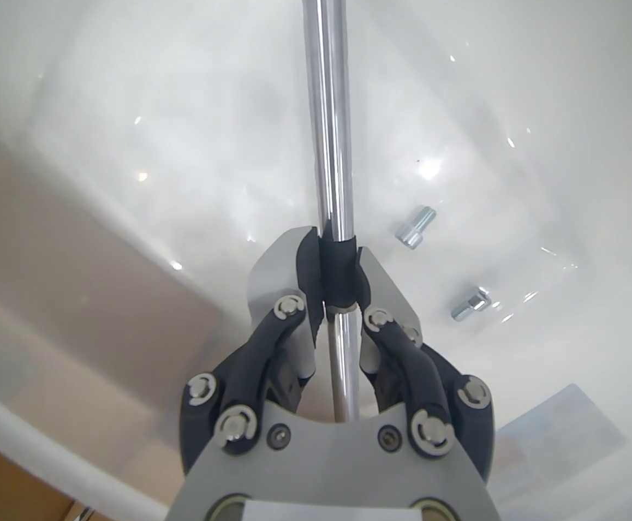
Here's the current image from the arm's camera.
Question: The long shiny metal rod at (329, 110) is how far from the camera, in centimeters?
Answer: The depth is 10.2cm.

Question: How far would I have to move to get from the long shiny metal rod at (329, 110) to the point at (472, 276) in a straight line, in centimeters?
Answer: Estimated: 11.7cm.

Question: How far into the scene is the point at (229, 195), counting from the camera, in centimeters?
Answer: The camera is 13.5cm from the point at (229, 195).

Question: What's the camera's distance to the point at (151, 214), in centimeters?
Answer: 14.1cm, roughly.

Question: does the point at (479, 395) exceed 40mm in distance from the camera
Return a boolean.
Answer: true

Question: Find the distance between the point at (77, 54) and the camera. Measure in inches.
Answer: The camera is 4.3in from the point at (77, 54).

